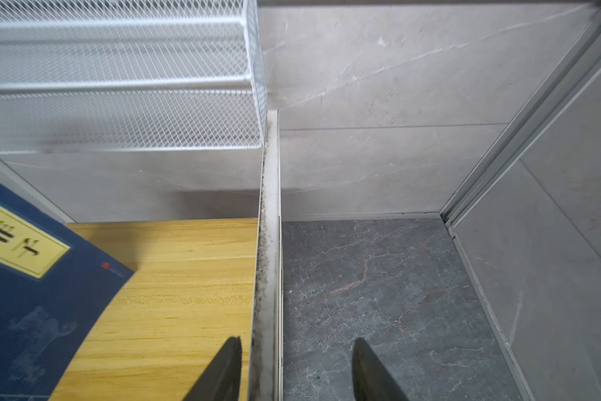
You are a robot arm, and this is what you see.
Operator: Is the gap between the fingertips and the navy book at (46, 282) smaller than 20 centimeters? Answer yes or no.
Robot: no
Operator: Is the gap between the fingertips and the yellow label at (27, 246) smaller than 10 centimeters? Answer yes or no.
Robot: no
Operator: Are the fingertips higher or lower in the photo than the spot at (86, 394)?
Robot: higher
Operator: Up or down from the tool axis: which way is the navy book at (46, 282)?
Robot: down
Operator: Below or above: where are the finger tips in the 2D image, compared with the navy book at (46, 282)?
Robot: below
